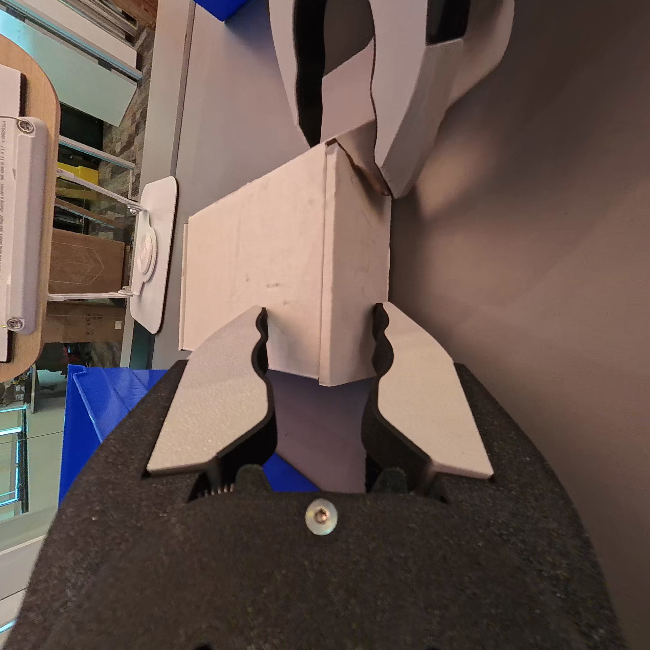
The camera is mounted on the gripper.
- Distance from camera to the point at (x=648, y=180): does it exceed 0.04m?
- yes
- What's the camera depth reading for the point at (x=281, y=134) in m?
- 0.227m
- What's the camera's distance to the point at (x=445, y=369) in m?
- 0.089m
